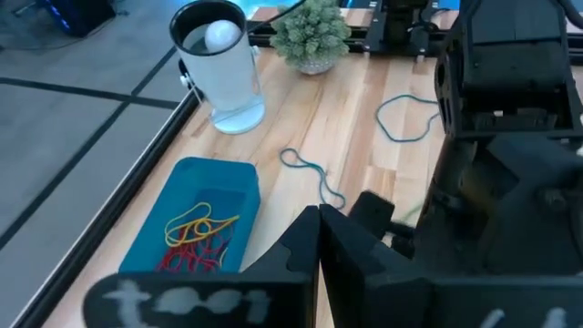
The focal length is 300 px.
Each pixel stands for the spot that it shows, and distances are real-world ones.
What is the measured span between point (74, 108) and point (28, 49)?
4.344ft

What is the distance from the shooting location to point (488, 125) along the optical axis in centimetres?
19.6

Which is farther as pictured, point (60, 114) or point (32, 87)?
point (32, 87)

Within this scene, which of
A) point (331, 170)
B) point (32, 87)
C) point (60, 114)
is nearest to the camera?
point (331, 170)

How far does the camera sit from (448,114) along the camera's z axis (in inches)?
8.40

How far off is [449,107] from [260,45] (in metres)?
0.589

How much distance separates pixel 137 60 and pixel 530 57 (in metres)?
2.781

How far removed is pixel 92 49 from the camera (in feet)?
8.684

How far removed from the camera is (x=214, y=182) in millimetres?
463

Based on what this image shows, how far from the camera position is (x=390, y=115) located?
521mm

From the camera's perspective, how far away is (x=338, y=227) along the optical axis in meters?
0.085

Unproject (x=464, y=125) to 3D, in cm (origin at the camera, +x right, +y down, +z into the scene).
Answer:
(11.9, -2.9, 20.4)

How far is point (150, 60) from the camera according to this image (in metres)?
2.394

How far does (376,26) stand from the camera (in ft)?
2.127

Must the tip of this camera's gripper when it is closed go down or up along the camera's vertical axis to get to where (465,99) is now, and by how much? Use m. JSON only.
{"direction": "up", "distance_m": 0.067}

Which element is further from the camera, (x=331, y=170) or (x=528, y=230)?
(x=331, y=170)

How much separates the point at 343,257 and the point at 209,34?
43.9 centimetres

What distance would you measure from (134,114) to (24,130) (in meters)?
0.830

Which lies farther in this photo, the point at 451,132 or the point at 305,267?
the point at 451,132

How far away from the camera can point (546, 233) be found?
141mm

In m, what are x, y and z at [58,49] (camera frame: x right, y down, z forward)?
(-2.201, -1.101, 2.736)

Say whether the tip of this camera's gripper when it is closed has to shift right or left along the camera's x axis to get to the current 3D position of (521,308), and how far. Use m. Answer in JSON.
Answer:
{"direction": "right", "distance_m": 0.019}

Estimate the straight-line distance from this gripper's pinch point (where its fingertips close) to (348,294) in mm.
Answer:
41

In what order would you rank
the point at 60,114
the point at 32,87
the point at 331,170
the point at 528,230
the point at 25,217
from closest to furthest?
the point at 528,230
the point at 331,170
the point at 25,217
the point at 60,114
the point at 32,87

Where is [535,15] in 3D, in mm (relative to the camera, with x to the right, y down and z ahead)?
(161, -101, 195)

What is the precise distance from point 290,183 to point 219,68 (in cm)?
19.9

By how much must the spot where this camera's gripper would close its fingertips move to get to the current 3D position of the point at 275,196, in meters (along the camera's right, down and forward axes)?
(-0.038, 0.026, 0.344)
